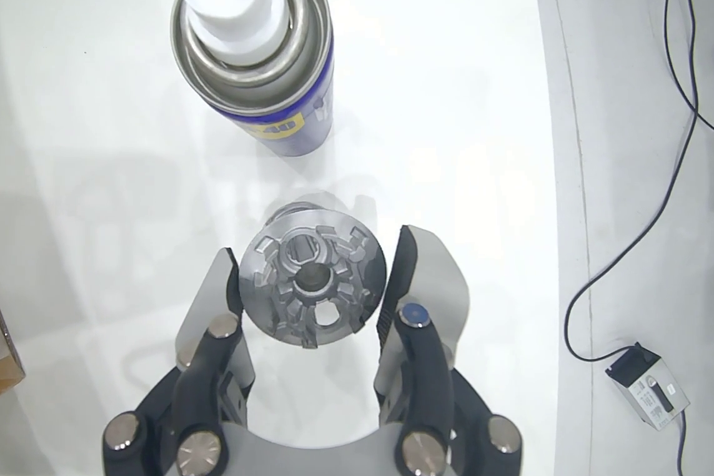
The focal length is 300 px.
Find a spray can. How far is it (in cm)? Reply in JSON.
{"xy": [253, 39], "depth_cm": 6.6}
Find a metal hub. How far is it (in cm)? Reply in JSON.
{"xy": [310, 293], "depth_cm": 10.0}
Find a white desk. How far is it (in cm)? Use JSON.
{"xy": [435, 93], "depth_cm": 16.6}
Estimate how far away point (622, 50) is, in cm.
70.4
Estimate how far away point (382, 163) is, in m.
0.17
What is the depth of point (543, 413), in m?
0.20
